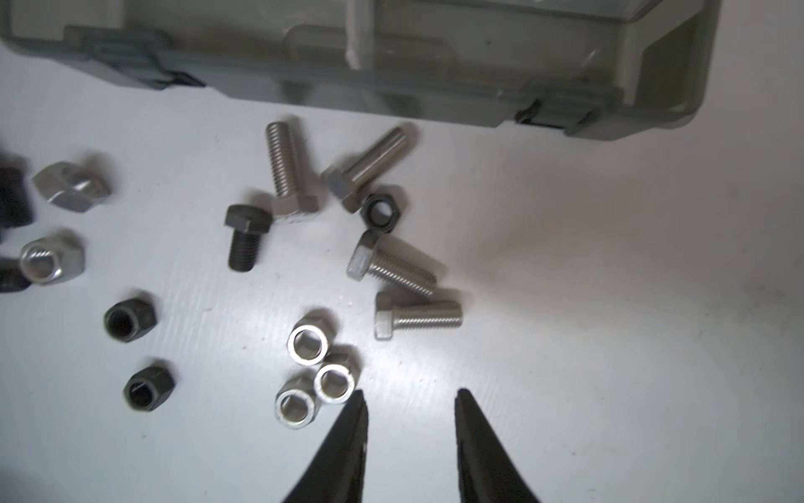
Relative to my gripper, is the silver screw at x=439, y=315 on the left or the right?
right
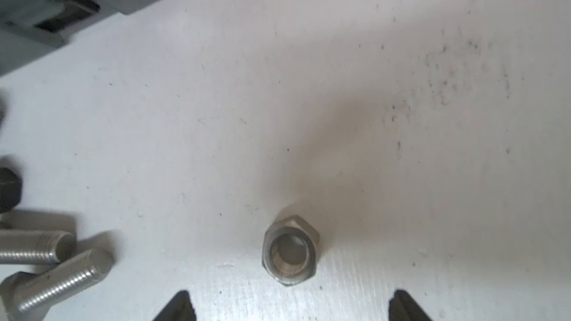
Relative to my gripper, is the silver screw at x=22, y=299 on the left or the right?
left
